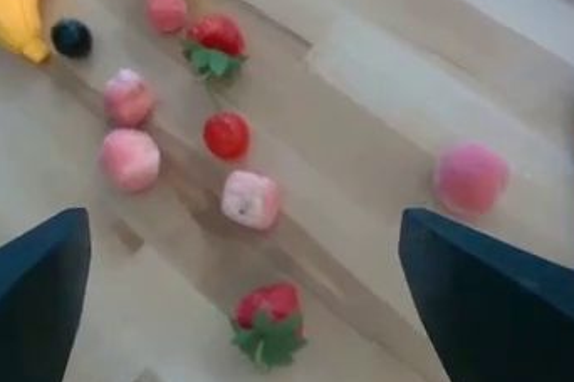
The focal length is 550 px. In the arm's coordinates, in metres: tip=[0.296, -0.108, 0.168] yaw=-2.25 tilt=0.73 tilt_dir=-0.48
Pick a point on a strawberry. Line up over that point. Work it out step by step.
Strawberry: at (266, 319)
Going straight down, the gripper lands at: (292, 292)
Offset right in the picture ≈ -0.011 m
Offset up in the picture ≈ -0.013 m
Picture right, in the arm's axes = (cos(yaw), sin(yaw)) = (cos(-2.25), sin(-2.25)) = (-0.628, -0.778)
Picture up, in the arm's axes = (-sin(yaw), cos(yaw)) = (0.778, -0.628)
Move = offset right × picture right + offset up × picture up = -0.011 × (-0.628, -0.778) + (-0.013) × (0.778, -0.628) = (-0.003, 0.017) m
New position = tip + move = (0.296, -0.108) + (-0.003, 0.017) = (0.293, -0.091) m
Distance to move = √((-0.003)² + 0.017²) = 0.017 m
Lined up to begin with (within 0.02 m)? 0.017 < 0.02, so yes
